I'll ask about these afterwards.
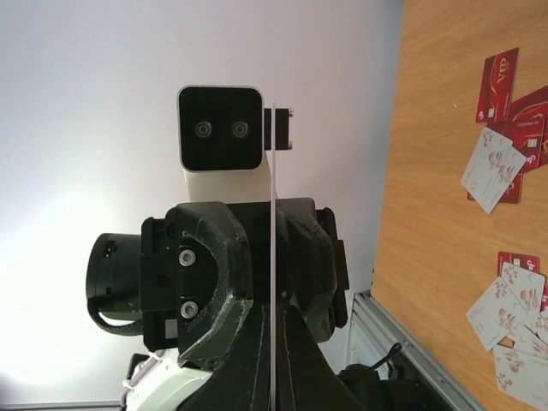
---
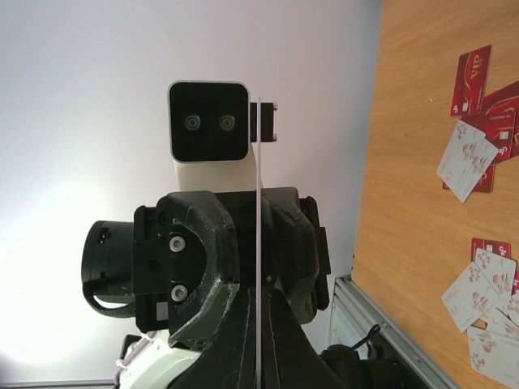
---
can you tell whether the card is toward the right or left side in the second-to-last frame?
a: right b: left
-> a
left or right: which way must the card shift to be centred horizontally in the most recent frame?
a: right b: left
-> b
